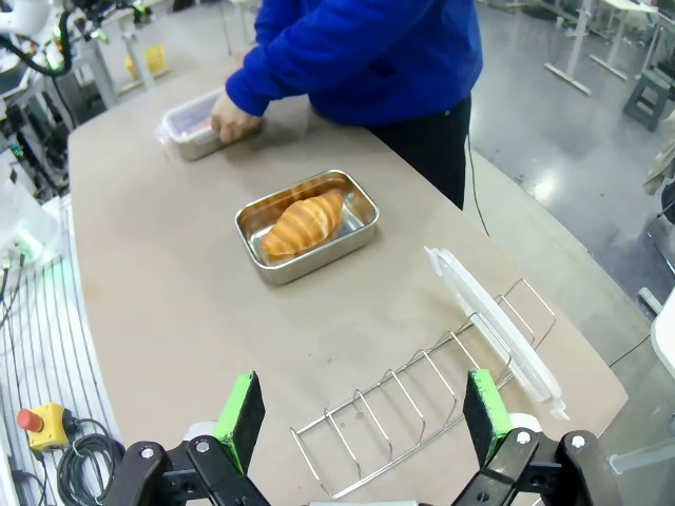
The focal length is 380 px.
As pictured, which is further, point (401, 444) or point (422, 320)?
point (422, 320)

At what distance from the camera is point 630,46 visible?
3.097 metres

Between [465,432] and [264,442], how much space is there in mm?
235

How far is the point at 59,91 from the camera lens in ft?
5.004

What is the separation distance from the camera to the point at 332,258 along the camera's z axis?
53.7 cm

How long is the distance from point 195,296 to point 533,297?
482 millimetres

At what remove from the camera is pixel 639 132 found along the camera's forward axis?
7.004 ft

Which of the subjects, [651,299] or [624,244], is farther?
[624,244]

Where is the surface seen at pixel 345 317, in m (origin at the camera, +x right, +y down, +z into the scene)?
(0.010, 0.071, 0.495)

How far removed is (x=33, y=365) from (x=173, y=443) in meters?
0.475

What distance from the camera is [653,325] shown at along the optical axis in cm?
46.6

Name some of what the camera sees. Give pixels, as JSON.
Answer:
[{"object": "lid", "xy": [495, 322]}]

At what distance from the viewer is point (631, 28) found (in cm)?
277.9

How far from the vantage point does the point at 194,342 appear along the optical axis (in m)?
0.483

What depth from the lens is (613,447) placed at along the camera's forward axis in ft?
3.472

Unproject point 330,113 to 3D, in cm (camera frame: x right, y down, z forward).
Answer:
(-1.5, -29.7, 72.0)

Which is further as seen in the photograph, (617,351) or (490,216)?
(490,216)

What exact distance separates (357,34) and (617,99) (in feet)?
10.494
